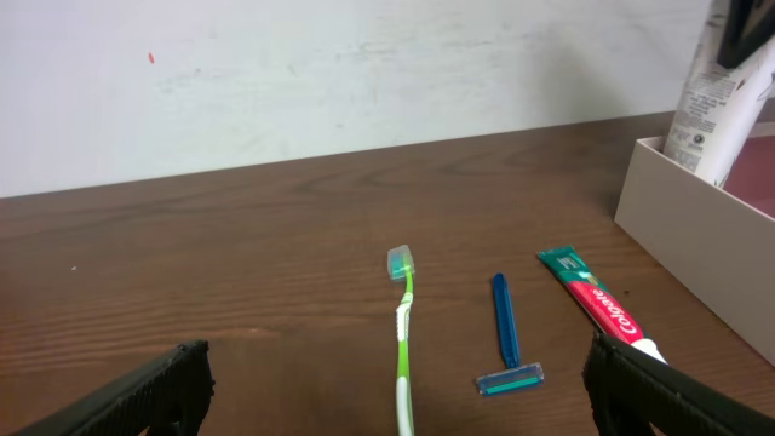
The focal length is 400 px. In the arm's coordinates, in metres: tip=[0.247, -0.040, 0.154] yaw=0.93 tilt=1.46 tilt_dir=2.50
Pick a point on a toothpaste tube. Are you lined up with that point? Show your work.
Toothpaste tube: at (614, 321)
Going straight down, the gripper lands: below the image
Gap right in the image ≈ 0.153 m
Gap up in the image ≈ 0.134 m
Image right, in the arm's axes = (cos(yaw), sin(yaw)) = (cos(0.93), sin(0.93)) = (0.598, 0.802)
Image up, in the arm's axes = (-sin(yaw), cos(yaw)) = (-0.802, 0.598)
Move = gap right · image right + gap up · image up = 0.153 · (0.598, 0.802) + 0.134 · (-0.802, 0.598) = (-0.016, 0.203) m
Goal = tip + move = (0.247, -0.040) + (-0.016, 0.203) = (0.231, 0.163) m
Distance to move = √((-0.016)² + 0.203²) = 0.204 m
Lined up (within 0.02 m)? 0.204 ≥ 0.02, so no
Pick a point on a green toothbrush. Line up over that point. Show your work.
Green toothbrush: at (400, 256)
Going straight down, the gripper lands: below the image
Gap right in the image ≈ 0.002 m
Gap up in the image ≈ 0.233 m
Image right, in the arm's axes = (cos(yaw), sin(yaw)) = (cos(0.93), sin(0.93)) = (0.598, 0.802)
Image up, in the arm's axes = (-sin(yaw), cos(yaw)) = (-0.802, 0.598)
Move = gap right · image right + gap up · image up = 0.002 · (0.598, 0.802) + 0.233 · (-0.802, 0.598) = (-0.186, 0.141) m
Goal = tip + move = (0.247, -0.040) + (-0.186, 0.141) = (0.061, 0.101) m
Distance to move = √((-0.186)² + 0.141²) = 0.233 m
Lined up before moving (within 0.02 m)? 0.233 ≥ 0.02, so no
